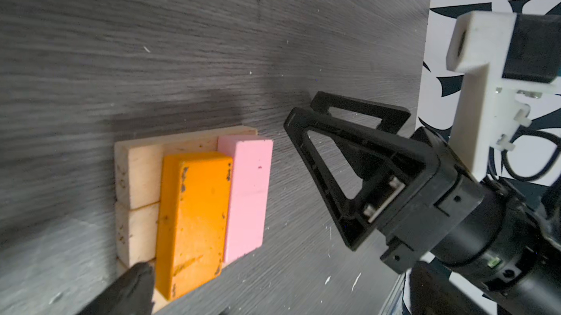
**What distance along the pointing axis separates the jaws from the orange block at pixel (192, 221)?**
The orange block at pixel (192, 221): 0.026 meters.

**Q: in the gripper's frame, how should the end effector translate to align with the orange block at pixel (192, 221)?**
Approximately 0.036 meters to the left and 0.001 meters up.

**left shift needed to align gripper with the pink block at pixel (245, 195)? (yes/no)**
yes

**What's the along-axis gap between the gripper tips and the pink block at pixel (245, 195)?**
0.050 meters from the fingertips.

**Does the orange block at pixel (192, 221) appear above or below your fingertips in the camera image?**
The orange block at pixel (192, 221) appears above the fingertips in the camera image.

